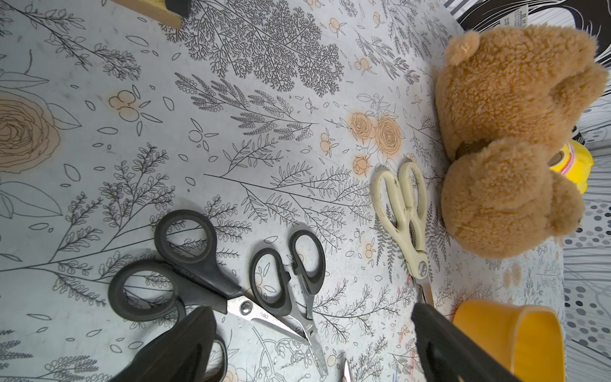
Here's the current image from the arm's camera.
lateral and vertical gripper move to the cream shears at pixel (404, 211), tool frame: 10.3 centimetres to the right and 3.4 centimetres down
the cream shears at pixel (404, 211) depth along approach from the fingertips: 13.7 centimetres
